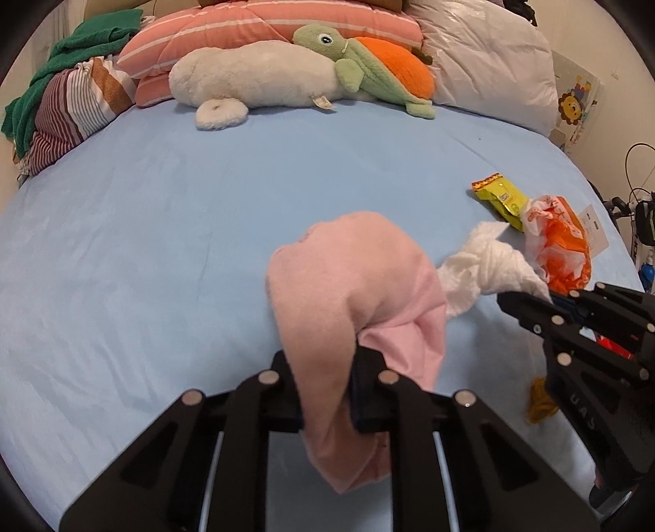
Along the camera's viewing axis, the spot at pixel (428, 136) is 298 millimeters out.
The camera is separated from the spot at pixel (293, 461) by 109 millimeters.
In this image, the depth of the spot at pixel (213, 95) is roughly 266 millimeters.
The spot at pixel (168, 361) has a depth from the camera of 130 millimeters.
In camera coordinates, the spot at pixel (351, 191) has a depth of 219 millimeters.
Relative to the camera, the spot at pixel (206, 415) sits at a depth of 62 millimeters.
